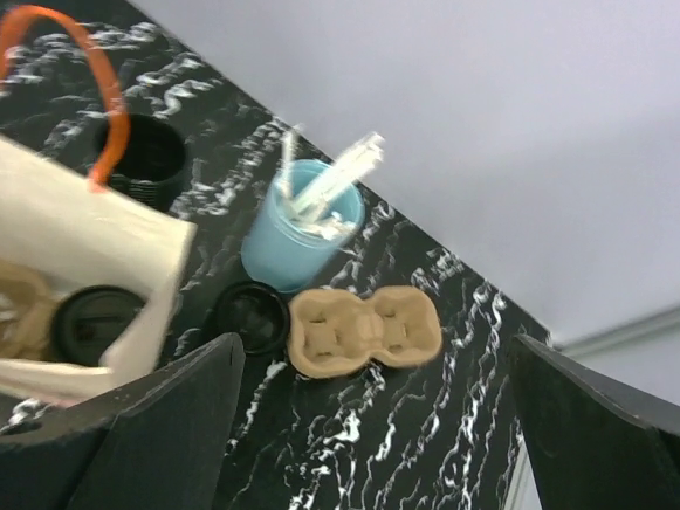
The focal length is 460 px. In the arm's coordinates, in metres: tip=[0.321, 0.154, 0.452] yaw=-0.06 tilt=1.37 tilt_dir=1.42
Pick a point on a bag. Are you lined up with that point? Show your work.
Bag: pixel (74, 231)
Spot straight below the gripper: (202, 469)
Error right in the image ≈ -0.149 m
Error up in the image ≈ 0.157 m
Image right, in the arm's axes = (cos(yaw), sin(yaw)) = (cos(-0.06), sin(-0.06)) = (0.998, -0.060)
Image up, in the arm's axes = (-sin(yaw), cos(yaw)) = (0.060, 0.998)
Move = error right × image right + error up × image up = -0.149 × (0.998, -0.060) + 0.157 × (0.060, 0.998) = (-0.139, 0.166) m
Target = tip + move = (0.321, 0.154) + (-0.139, 0.166) = (0.182, 0.320) m
Length of the move = √((-0.139)² + 0.166²) = 0.217 m
Lined up (within 0.02 m)? 0.217 ≥ 0.02, so no
